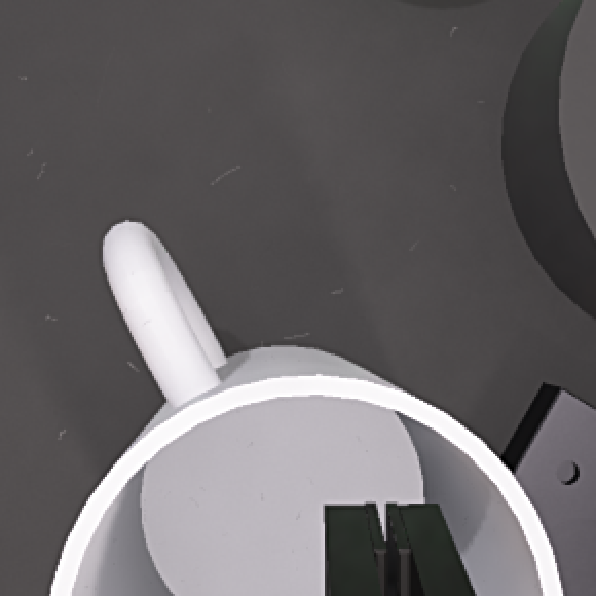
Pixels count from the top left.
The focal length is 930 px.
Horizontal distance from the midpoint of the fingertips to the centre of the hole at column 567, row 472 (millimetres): 66
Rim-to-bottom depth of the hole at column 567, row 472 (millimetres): 4
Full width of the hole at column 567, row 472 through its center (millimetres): 6
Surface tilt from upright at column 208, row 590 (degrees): 90
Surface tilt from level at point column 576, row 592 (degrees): 0
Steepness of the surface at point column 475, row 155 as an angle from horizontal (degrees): 0
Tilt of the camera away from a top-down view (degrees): 3
